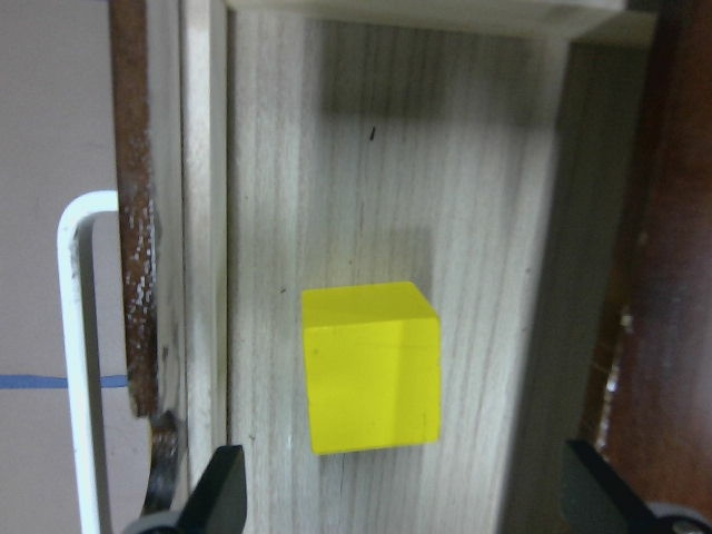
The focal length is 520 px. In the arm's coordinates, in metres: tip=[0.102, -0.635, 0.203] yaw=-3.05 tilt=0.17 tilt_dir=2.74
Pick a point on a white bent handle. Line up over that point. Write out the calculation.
White bent handle: at (75, 261)
Going straight down, the gripper lands at: (381, 411)
Error right in the picture ≈ -0.105 m
Error up in the picture ≈ 0.058 m
Picture right, in the arm's axes = (cos(yaw), sin(yaw)) = (cos(-3.05), sin(-3.05)) = (-0.996, -0.091)
Picture up, in the arm's axes = (-sin(yaw), cos(yaw)) = (0.091, -0.996)
Move = error right * picture right + error up * picture up = -0.105 * (-0.996, -0.091) + 0.058 * (0.091, -0.996) = (0.110, -0.048) m
New position = tip + move = (0.102, -0.635) + (0.110, -0.048) = (0.212, -0.683) m
Length of the move = sqrt(0.110^2 + (-0.048)^2) = 0.120 m
Lined up before the move (within 0.02 m)? 0.120 >= 0.02, so no
